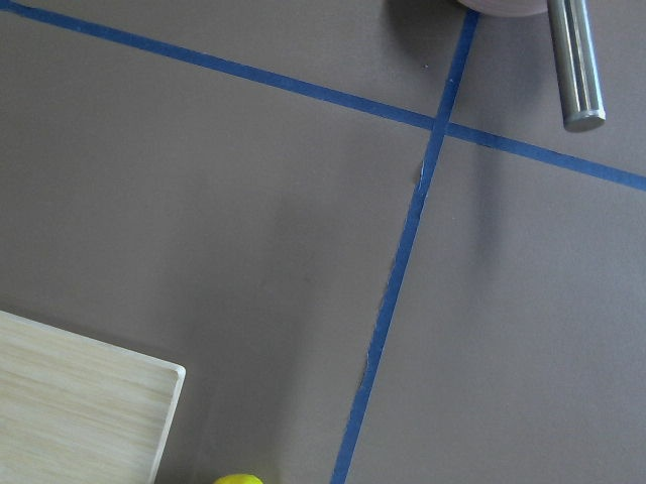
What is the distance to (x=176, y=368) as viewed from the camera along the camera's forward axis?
13.49 inches

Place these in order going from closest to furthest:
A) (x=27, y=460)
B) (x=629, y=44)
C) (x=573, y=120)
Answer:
(x=573, y=120)
(x=27, y=460)
(x=629, y=44)

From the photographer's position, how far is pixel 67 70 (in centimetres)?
36.7

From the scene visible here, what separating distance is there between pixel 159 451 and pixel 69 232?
0.179 meters

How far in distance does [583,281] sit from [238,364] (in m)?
0.266

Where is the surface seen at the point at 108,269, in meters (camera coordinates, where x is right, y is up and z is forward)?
(-0.164, -0.023, 0.355)

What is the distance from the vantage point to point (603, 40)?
360 mm

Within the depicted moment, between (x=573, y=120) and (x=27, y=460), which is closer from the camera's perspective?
(x=573, y=120)

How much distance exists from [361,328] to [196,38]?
0.853 feet

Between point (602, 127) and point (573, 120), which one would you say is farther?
point (602, 127)

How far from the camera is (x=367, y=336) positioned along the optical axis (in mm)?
348

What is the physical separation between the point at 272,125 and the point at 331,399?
21.3cm

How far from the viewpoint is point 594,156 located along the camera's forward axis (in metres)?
0.355

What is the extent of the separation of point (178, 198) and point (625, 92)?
1.161 feet

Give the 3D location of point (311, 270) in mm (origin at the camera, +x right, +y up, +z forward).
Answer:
(-9, -23, 353)

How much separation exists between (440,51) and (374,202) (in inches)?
5.07

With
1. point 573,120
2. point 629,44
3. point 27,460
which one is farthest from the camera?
point 629,44

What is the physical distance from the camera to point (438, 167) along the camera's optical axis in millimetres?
356

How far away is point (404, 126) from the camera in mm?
359

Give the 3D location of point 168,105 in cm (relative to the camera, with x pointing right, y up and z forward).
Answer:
(-12.1, 10.5, 36.3)

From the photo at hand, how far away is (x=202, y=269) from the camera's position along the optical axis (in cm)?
35.4

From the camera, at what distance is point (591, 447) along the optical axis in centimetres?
34.0

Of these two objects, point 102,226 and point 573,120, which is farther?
point 102,226
